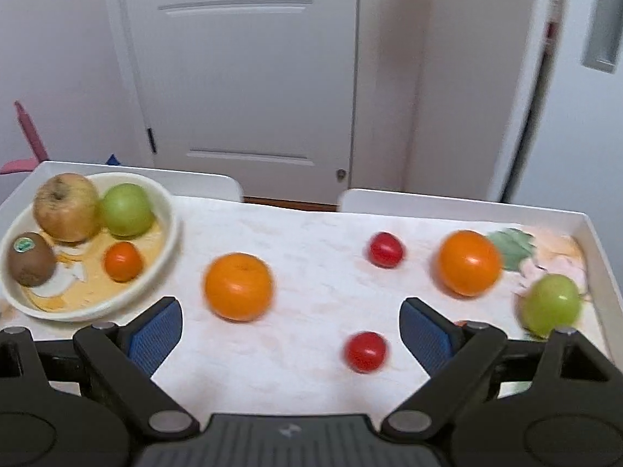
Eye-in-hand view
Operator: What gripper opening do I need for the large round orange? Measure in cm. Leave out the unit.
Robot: 5.7
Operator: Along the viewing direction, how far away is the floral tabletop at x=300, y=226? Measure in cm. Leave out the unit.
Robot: 40.5
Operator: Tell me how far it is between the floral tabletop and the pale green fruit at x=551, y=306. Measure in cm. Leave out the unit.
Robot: 24.7
